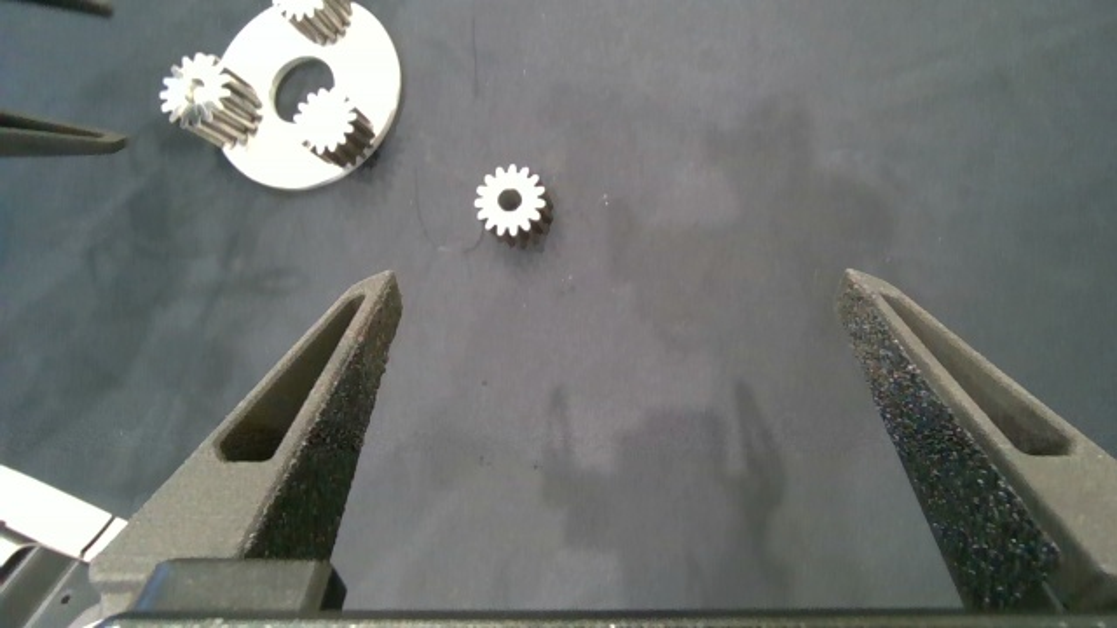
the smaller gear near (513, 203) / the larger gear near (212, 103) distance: 8 inches
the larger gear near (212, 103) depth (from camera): 14 inches
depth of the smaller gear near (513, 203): 13 inches
